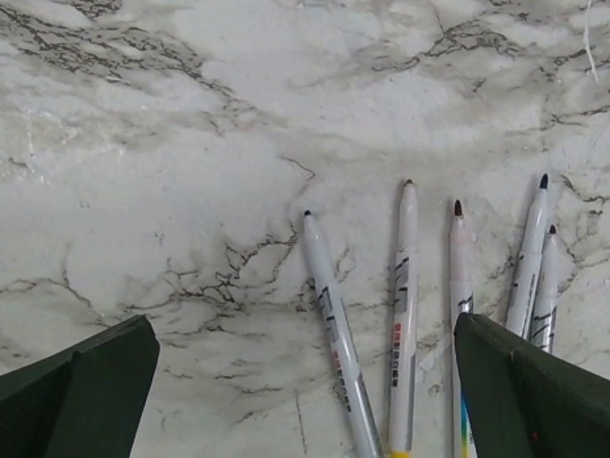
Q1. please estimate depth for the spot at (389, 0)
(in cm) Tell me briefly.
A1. The camera sees the spot at (389, 0) at a depth of 21.9 cm.

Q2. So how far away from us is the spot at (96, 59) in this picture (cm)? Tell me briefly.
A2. The camera is separated from the spot at (96, 59) by 20.6 cm.

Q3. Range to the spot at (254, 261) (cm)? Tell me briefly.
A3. From where the picture was taken, the spot at (254, 261) is about 22.1 cm away.

